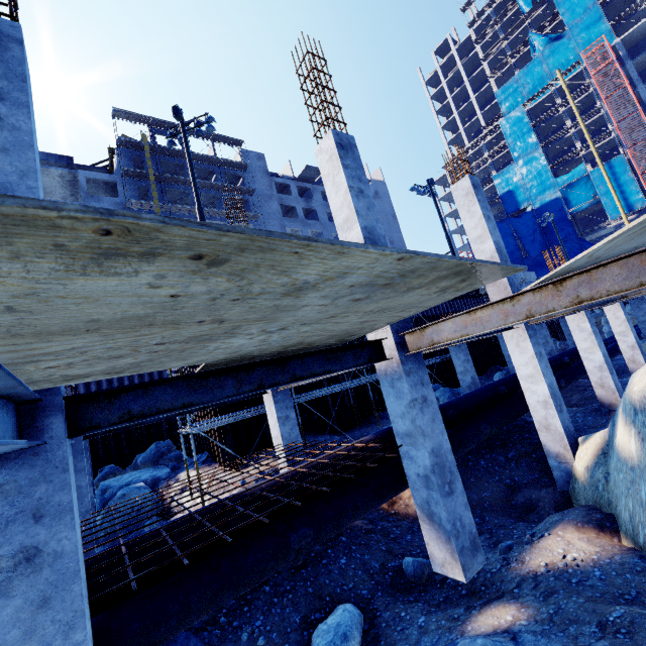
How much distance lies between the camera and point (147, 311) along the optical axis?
1.35 m

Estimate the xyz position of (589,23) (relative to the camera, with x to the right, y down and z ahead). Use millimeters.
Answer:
(40502, -45402, 49000)

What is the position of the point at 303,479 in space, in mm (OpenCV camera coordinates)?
(-388, 3092, 6363)

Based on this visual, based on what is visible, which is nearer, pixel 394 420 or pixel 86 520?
pixel 394 420

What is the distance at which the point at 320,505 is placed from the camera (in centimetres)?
621

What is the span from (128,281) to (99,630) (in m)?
5.47

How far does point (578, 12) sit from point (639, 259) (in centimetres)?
7577

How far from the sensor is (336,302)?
6.77ft

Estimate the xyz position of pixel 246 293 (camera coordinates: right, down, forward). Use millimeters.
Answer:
(-341, -133, 1446)

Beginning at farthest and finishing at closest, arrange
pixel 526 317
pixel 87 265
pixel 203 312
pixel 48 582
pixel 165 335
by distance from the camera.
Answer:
pixel 526 317 → pixel 48 582 → pixel 165 335 → pixel 203 312 → pixel 87 265

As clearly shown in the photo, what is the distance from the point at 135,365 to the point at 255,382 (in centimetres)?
190

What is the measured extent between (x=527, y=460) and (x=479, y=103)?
8080cm

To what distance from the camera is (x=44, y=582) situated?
8.16ft

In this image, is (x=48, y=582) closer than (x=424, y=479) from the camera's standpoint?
Yes

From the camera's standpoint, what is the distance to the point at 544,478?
30.1 ft

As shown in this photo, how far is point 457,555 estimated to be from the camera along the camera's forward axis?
489 centimetres

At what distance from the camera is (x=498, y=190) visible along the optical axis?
5794 cm

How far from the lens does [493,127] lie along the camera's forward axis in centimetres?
5762

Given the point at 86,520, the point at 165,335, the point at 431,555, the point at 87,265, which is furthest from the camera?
the point at 86,520

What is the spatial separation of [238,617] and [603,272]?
297 inches

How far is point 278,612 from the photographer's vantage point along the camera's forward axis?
571 cm

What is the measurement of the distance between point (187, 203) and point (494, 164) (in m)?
55.5

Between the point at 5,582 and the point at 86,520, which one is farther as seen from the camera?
the point at 86,520
